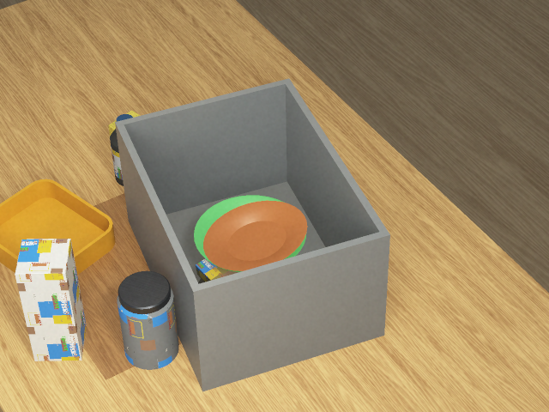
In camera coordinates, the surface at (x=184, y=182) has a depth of 218 cm.
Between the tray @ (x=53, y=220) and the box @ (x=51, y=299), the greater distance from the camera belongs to the tray.
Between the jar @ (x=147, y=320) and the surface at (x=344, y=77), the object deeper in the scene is the surface at (x=344, y=77).
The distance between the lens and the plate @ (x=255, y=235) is 204 cm.
